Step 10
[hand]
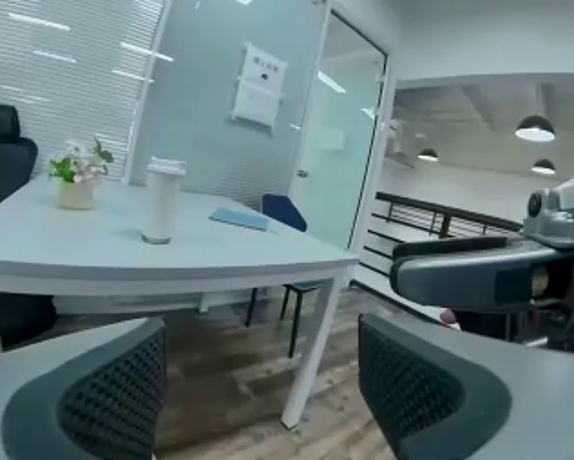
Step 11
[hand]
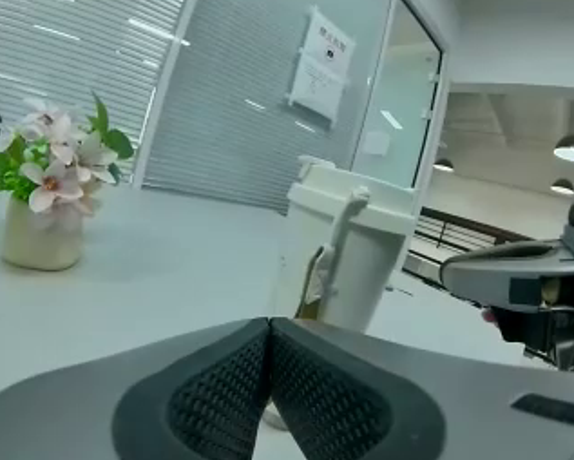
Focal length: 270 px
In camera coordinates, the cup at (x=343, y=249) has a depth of 6.1 inches.
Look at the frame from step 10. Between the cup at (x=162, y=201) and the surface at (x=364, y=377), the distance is 23.2 inches.
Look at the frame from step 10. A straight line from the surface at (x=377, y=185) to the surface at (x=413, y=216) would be 39.0 inches long.
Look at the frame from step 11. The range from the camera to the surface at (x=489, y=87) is 76.4 inches.
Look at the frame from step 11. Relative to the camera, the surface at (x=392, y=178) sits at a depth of 81.4 inches.
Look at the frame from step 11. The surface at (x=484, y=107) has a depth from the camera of 135.7 inches.
